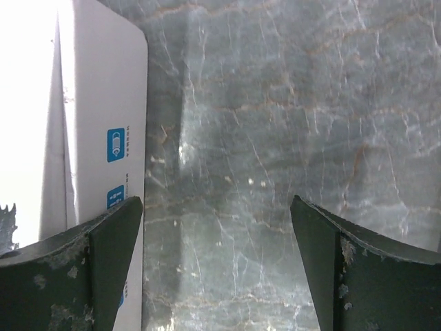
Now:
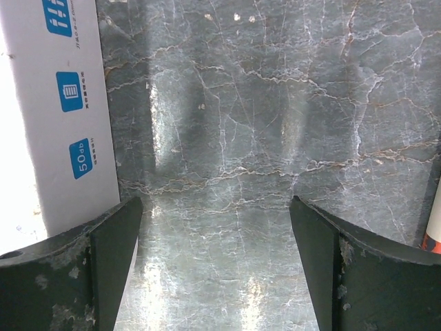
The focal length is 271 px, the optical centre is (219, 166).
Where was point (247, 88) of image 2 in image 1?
[258, 234]
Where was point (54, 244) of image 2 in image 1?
on the gripper
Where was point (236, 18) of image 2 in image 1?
[250, 182]
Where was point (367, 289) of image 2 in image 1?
on the gripper
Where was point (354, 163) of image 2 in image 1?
hidden
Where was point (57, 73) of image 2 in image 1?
moved
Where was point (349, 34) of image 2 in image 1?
[344, 202]
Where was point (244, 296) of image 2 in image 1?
out of view
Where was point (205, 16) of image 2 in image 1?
[225, 178]
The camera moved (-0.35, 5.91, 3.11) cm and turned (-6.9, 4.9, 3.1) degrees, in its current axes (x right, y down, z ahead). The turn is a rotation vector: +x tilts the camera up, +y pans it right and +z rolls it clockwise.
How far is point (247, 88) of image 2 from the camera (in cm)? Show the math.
Match in image 1: (258, 234)
Lens distortion: small
With the camera's turn undone = (258, 234) rotated by (6.9, -4.9, -3.1) degrees = (237, 198)
Shift in y = 198 - 88 = 110 px
Pixels from centre = 198 - 166 = 32 px
Depth = (focal length * move down - pixels from centre * move ahead) / shift = (271 * 5.91 - 32 * 3.11) / 110 = (1601.61 - 99.52) / 110 = 1502.09 / 110 = 13.7 cm
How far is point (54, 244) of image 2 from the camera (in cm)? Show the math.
Match in image 1: it moves with the camera, so can't triangulate
Depth by eye: about 8.5 cm
